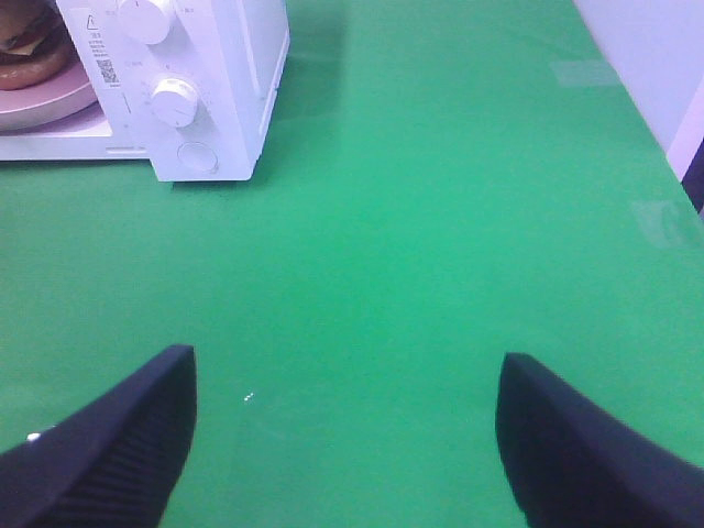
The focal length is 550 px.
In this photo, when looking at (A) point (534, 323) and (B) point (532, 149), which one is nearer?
(A) point (534, 323)

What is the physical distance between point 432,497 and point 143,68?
1.264 ft

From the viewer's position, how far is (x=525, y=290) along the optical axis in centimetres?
43.8

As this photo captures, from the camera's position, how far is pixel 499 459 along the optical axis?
348 millimetres

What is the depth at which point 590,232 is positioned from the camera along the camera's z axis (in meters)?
0.477

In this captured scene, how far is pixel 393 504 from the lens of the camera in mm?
333

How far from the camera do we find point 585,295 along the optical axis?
1.415ft

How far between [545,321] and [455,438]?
0.388 feet

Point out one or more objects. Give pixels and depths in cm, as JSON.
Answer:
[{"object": "burger", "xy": [28, 50], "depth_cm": 51.1}, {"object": "plate", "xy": [50, 101], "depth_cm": 50.7}]

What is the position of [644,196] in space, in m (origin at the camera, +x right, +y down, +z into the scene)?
(0.264, -0.043, 0.503)

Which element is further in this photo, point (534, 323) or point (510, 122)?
point (510, 122)

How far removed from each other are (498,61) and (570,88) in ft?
0.320

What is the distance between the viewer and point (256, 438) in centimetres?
36.7

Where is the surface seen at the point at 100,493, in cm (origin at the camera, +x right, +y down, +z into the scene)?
(-3.3, 3.2, 7.2)

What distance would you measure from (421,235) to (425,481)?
0.212m

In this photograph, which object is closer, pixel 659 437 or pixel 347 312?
pixel 659 437

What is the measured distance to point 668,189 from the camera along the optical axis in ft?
1.664

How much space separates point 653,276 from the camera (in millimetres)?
440
